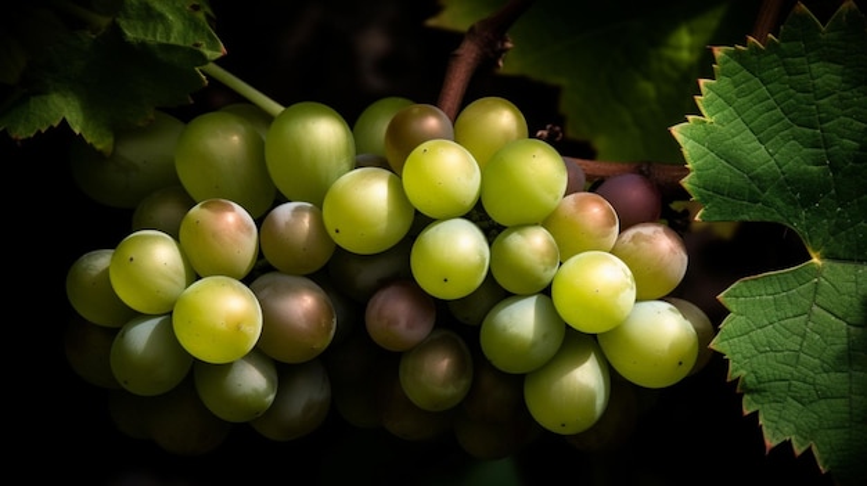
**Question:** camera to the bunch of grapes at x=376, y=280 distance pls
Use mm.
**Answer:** 291 mm

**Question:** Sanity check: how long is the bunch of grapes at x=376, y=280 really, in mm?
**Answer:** 131 mm

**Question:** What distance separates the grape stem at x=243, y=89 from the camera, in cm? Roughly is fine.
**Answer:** 32 cm

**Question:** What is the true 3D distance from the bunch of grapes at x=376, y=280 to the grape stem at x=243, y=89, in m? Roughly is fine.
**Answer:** 0.06 m

